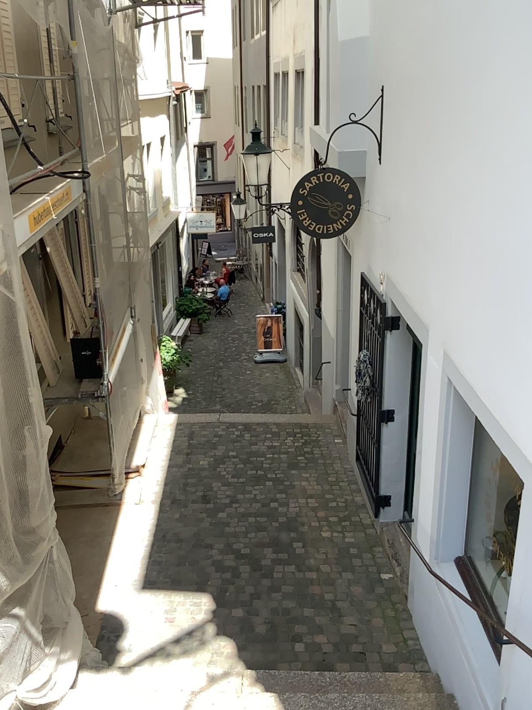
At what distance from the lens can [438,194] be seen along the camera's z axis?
3886 millimetres

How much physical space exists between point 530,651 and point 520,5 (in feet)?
8.38

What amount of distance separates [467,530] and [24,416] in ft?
8.89

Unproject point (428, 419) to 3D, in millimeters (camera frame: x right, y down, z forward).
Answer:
(1070, 424, 4598)

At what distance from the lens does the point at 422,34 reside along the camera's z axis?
411 centimetres

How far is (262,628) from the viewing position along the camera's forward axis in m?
4.90

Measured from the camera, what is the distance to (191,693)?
4061 millimetres

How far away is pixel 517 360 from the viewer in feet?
9.59

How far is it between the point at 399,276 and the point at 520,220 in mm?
2205

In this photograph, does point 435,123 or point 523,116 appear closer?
point 523,116

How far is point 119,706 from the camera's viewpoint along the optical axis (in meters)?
3.92

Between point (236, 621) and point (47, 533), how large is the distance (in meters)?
1.52

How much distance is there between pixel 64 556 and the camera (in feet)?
15.1

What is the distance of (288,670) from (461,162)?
3.23m

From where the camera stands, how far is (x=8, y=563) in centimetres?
337

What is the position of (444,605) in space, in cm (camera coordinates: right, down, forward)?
(109, 153, 430)

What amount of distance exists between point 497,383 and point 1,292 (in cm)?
237

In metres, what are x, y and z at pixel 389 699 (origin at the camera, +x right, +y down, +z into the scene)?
(0.71, 1.97, 4.03)

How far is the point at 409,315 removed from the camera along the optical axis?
4.88 meters
